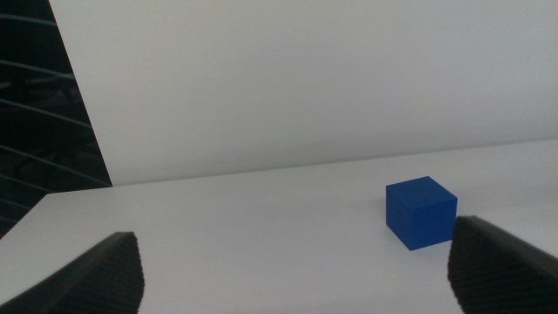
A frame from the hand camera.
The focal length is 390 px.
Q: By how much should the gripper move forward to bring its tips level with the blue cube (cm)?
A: 24.3
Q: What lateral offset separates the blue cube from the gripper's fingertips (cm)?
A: 13.6 right
